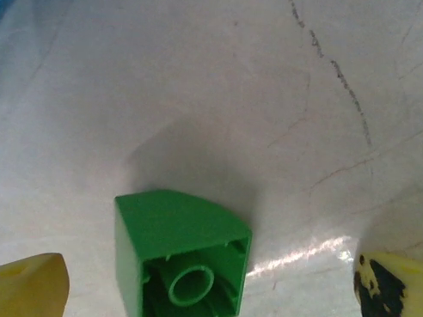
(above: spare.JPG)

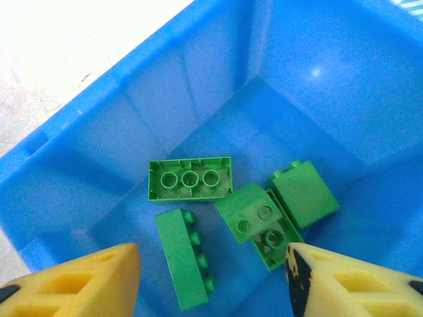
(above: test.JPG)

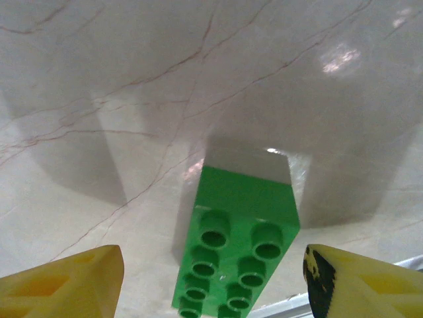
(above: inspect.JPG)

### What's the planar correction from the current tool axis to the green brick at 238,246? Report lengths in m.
Pointing the fingers straight at the green brick at 238,246 calls for a shift of 0.008m to the right and 0.013m up.

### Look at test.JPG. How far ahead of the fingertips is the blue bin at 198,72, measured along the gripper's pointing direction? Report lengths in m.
The approach depth from the fingertips to the blue bin at 198,72 is about 0.108m.

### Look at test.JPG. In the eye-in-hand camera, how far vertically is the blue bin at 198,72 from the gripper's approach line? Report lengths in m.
The vertical component of the blue bin at 198,72's offset from the gripper axis, in the wrist image, is 0.048m up.

